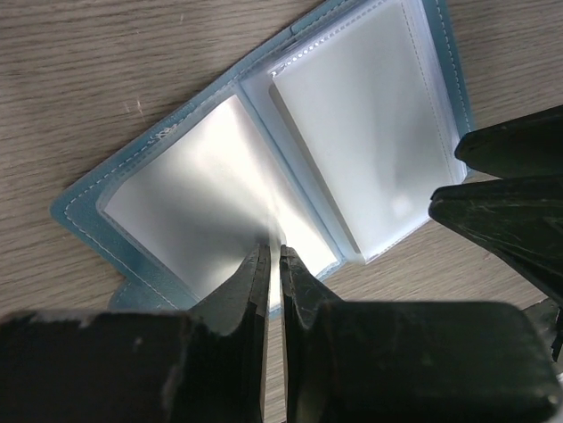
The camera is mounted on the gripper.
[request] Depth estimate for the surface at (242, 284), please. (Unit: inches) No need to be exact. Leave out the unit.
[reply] 4
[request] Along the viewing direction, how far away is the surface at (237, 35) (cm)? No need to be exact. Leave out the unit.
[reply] 12
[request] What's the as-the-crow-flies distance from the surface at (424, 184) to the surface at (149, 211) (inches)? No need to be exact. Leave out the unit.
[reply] 5
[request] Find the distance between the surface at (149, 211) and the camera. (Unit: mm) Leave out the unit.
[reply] 126
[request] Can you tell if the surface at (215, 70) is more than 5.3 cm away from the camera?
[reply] yes
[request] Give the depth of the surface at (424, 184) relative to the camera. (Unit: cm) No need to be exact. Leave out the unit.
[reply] 15
